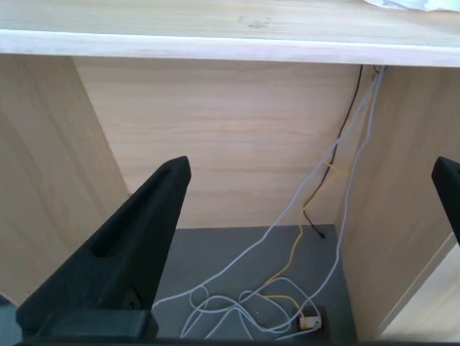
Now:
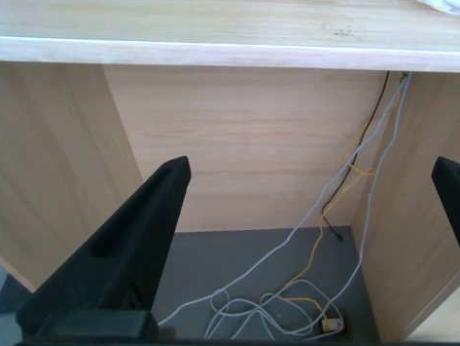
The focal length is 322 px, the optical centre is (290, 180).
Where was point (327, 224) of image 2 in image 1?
[309, 222]
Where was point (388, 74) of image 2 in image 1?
[361, 70]
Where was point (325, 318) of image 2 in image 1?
[302, 315]
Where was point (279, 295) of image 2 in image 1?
[258, 293]
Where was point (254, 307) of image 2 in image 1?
[232, 304]
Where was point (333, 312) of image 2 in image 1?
[311, 310]
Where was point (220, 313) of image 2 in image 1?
[198, 309]
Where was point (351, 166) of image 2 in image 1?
[328, 164]
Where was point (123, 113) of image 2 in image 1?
[97, 109]
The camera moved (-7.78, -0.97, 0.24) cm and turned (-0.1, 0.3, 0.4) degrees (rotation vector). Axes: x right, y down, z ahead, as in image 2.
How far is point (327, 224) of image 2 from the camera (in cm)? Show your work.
Same point in image 1: (309, 222)
Lens distortion: small
Without the rotation = (309, 222) rotated by (0.1, -0.3, -0.4) degrees = (308, 221)
Parallax in x = 308 - 327 = -19 px
Pixels from centre = 308 - 290 = 18 px
Depth = (focal length × move right - pixels from centre × move ahead) / parallax = (322 × (-7.78) - 18 × 0.24) / (-19) = (-2505.16 - 4.32) / (-19) = -2509.48 / (-19) = 132.1 cm
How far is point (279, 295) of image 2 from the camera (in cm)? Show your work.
Same point in image 1: (258, 293)
Lens distortion: small
Without the rotation = (258, 293) rotated by (0.1, -0.3, -0.4) degrees = (257, 293)
Parallax in x = 257 - 279 = -22 px
Pixels from centre = 257 - 290 = -33 px
Depth = (focal length × move right - pixels from centre × move ahead) / parallax = (322 × (-7.78) - (-33) × 0.24) / (-22) = (-2505.16 - (-7.92)) / (-22) = -2497.24 / (-22) = 113.5 cm
